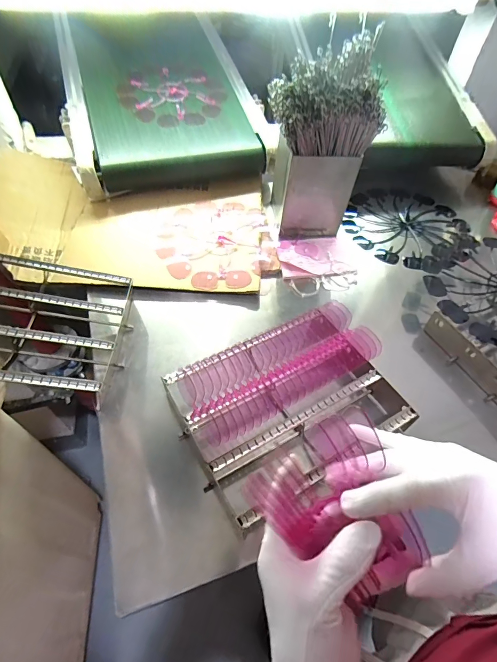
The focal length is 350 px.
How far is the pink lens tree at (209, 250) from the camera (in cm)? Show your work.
Opposite edges: (155, 244), (261, 244)
Physical size ≈ 24.0 cm
Apparent size = 261 - 155 = 106 px
Depth = focal length · physical size / apparent size = 350 · 24.0 / 106 = 79.2 cm
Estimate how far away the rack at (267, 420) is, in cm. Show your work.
Opposite edges: (186, 439), (378, 340)
Physical size ≈ 34.2 cm
Apparent size = √((378 - 186)² + (439 - 340)²) = 216 px
Depth = focal length · physical size / apparent size = 350 · 34.2 / 216 = 55.4 cm
